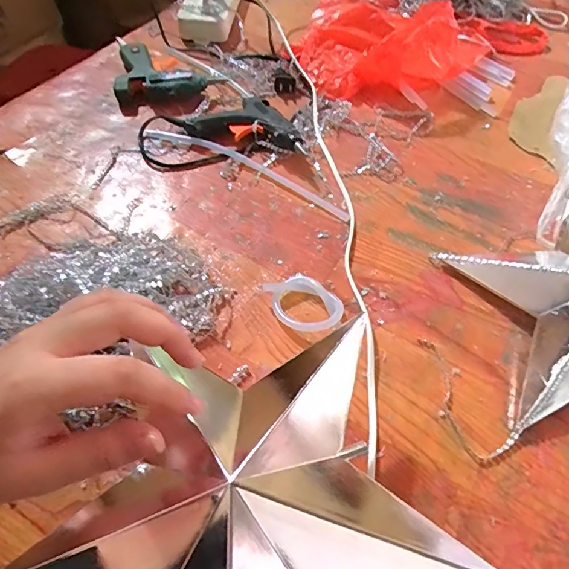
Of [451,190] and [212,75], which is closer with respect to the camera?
[451,190]

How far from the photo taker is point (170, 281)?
1.276ft

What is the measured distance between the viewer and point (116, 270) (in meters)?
0.36

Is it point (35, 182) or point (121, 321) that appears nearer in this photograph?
point (121, 321)

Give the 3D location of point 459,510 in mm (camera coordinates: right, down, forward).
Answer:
(121, 157, 302)

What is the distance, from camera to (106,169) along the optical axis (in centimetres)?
50.5

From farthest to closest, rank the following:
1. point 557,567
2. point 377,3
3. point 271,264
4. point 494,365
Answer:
point 377,3 → point 271,264 → point 494,365 → point 557,567

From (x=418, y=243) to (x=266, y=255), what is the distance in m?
0.16

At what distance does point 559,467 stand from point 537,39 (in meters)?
0.64

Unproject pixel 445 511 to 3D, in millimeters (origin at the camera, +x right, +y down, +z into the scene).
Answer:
(111, 157, 302)

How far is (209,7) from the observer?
2.156ft

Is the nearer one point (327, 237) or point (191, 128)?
point (327, 237)

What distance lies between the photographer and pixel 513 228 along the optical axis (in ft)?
1.49

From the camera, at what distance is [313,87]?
57.8 centimetres

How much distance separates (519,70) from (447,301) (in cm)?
43.3

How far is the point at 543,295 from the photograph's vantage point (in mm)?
371

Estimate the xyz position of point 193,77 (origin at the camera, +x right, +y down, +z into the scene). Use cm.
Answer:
(-11.8, -26.9, 56.6)

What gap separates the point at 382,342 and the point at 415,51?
0.39 m

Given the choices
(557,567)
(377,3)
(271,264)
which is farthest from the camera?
(377,3)

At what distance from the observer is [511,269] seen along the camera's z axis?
0.38 m

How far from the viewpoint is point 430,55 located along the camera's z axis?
22.46 inches

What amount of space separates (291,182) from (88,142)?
0.26 metres

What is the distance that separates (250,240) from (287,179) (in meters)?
0.10
